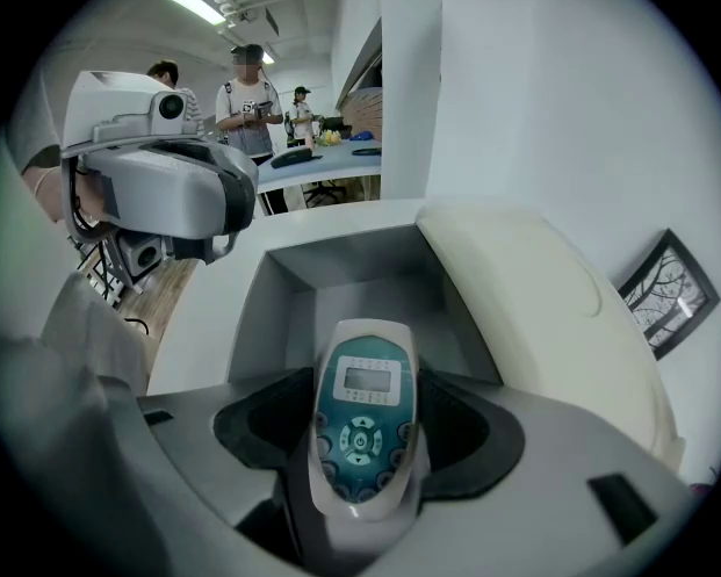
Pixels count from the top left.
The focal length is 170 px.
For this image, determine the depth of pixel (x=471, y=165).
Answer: Its depth is about 10.7 in.
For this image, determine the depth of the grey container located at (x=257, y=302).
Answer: Its depth is about 4.2 in.
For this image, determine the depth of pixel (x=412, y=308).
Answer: Its depth is about 5.7 in.
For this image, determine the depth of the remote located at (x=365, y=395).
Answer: Its depth is about 3.1 in.
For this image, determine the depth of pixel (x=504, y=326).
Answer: Its depth is about 2.5 in.
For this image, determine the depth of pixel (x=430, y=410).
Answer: Its depth is about 2.8 in.
